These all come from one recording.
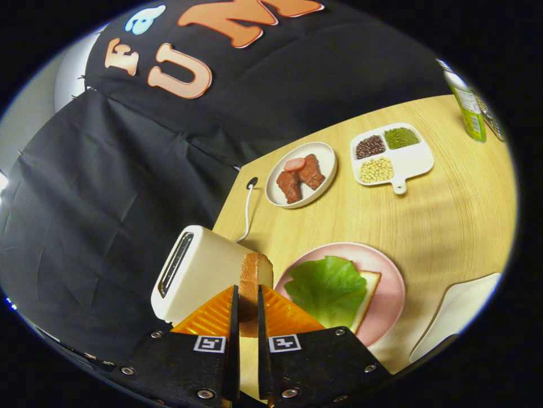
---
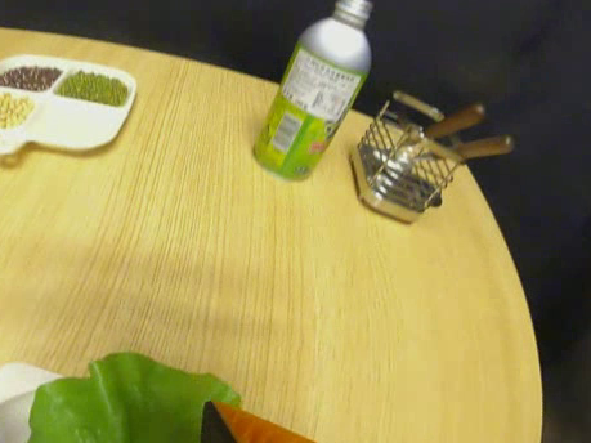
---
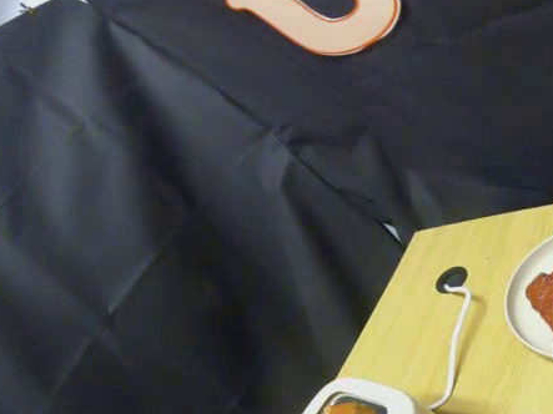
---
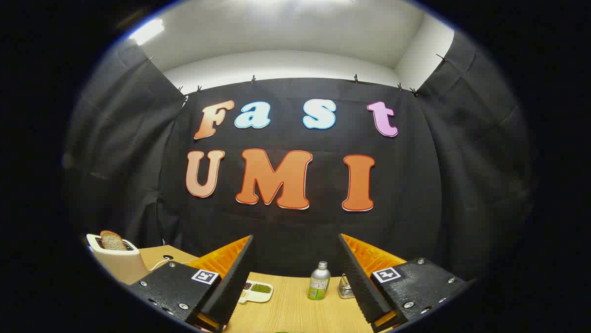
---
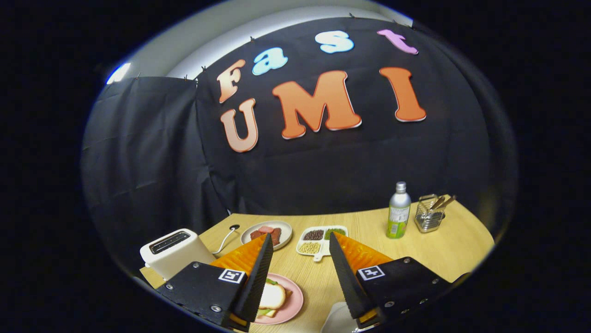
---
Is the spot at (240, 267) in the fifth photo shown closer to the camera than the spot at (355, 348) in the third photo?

Yes

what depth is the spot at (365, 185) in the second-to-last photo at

Roughly 74.7cm

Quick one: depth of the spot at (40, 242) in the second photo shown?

Roughly 23.4cm

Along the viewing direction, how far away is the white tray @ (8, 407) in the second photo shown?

Roughly 14.5cm

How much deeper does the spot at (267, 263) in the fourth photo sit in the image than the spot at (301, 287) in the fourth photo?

Roughly 19.6cm

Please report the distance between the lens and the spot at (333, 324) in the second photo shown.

Roughly 28.9cm

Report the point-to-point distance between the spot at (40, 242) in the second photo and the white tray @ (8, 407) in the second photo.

Roughly 13.0cm

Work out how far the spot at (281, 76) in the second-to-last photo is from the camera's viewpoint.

Roughly 137.8cm

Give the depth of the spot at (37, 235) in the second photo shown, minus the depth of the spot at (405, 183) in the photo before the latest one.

-50.2cm

